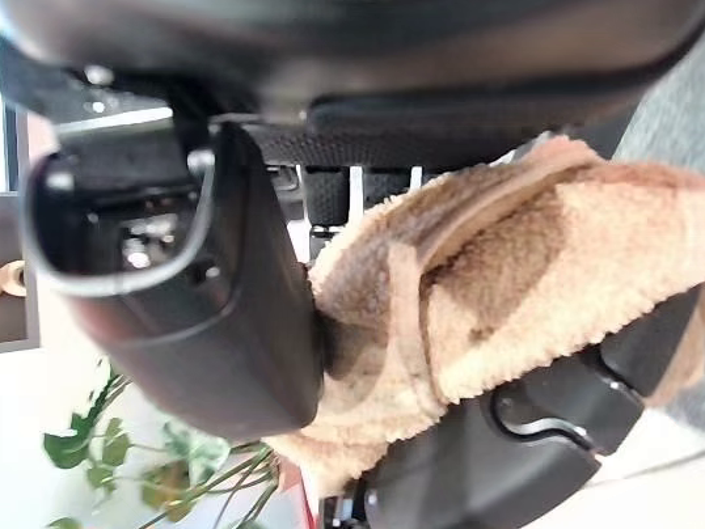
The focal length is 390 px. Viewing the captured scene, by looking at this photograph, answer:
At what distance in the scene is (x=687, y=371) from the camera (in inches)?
3.27

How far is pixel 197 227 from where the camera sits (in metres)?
0.050

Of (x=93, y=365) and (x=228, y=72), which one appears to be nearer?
(x=228, y=72)

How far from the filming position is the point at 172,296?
53 millimetres

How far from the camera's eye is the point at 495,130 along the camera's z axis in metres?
0.064

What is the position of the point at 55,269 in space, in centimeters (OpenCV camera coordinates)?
(-3.9, 0.1, 5.2)

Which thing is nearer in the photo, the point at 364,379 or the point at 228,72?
the point at 228,72

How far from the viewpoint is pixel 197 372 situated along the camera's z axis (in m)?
0.064

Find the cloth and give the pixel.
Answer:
[551,262]

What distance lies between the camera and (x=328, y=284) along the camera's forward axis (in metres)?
0.086

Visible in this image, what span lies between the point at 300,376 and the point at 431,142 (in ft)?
0.169

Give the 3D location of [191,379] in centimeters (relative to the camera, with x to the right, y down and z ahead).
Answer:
(-2.7, 1.9, 6.6)

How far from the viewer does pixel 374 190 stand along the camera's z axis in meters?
0.115

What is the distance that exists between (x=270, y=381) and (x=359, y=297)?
0.078 feet

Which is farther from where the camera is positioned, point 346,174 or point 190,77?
point 346,174

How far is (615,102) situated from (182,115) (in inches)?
2.33

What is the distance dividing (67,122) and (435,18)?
1.80 inches

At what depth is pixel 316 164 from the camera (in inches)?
3.31
